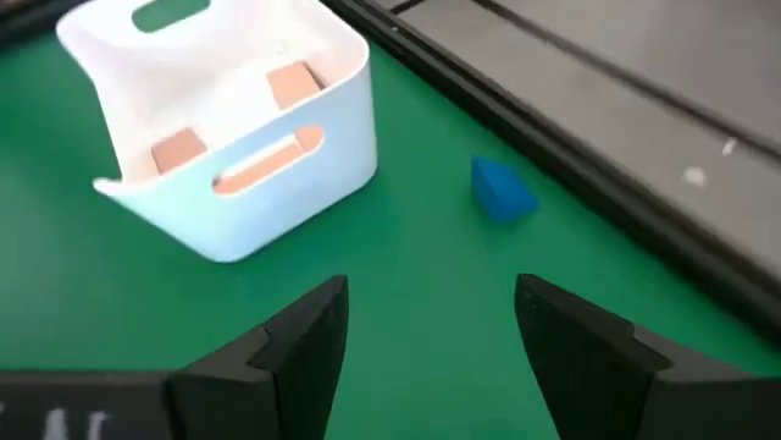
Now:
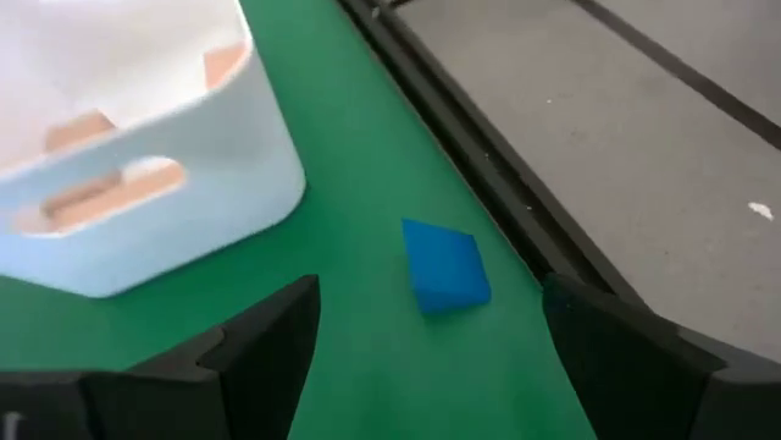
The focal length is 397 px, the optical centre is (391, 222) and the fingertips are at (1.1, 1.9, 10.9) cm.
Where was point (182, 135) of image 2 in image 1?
[329, 108]
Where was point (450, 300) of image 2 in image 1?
[511, 210]
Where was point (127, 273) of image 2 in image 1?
[253, 236]
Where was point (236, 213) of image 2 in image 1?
[339, 176]
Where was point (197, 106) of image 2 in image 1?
[343, 86]
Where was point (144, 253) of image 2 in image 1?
[273, 216]
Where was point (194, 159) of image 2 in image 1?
[332, 128]
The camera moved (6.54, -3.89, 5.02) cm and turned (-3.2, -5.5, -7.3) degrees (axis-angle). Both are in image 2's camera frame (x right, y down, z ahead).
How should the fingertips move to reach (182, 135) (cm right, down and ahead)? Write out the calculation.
In image 1: (329, 108)
Lens distortion: small
With the camera's turn undone = (329, 108) rotated by (3.2, 5.5, 7.3) degrees = (383, 80)
Parallax in x = 383 - 182 = 201 px
Pixels from centre = 383 - 391 = -8 px
Depth = (focal length × move right - pixels from centre × move ahead) / parallax = (397 × 6.54 - (-8) × 5.02) / 201 = (2596.38 - (-40.16)) / 201 = 2636.54 / 201 = 13.1 cm
Right of the camera = (x - centre x) × depth / focal length = (182 - 391) × 13.1 / 397 = -6.9 cm
Down from the camera = (y - centre y) × depth / focal length = (135 - 222) × 13.1 / 397 = -2.9 cm
From the fingertips = (right, down, depth) - fingertips = (-6.9, -2.9, 13.1) - (1.1, 1.9, 10.9) = (-8.0, -4.8, 2.2) cm
If I closed now, would that point be between the fingertips? no
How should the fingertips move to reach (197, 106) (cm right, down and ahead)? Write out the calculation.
In image 1: (343, 86)
Lens distortion: small
With the camera's turn undone = (343, 86) rotated by (3.2, 5.5, 7.3) degrees = (400, 59)
Parallax in x = 400 - 197 = 203 px
Pixels from centre = 400 - 391 = 9 px
Depth = (focal length × move right - pixels from centre × move ahead) / parallax = (397 × 6.54 - 9 × 5.02) / 203 = (2596.38 - 45.18) / 203 = 2551.2 / 203 = 12.6 cm
Right of the camera = (x - centre x) × depth / focal length = (197 - 391) × 12.6 / 397 = -6.2 cm
Down from the camera = (y - centre y) × depth / focal length = (106 - 222) × 12.6 / 397 = -3.7 cm
From the fingertips = (right, down, depth) - fingertips = (-6.2, -3.7, 12.6) - (1.1, 1.9, 10.9) = (-7.3, -5.6, 1.7) cm
If I closed now, would that point be between the fingertips? no
